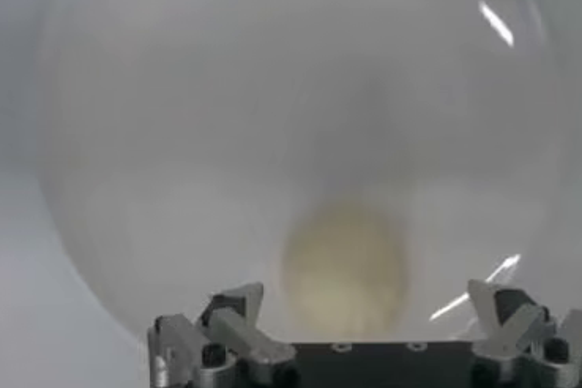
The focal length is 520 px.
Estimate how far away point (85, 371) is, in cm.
30.6
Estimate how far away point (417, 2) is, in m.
0.330
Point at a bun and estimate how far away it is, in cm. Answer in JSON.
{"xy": [343, 268], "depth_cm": 33.8}
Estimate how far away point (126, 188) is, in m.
0.300
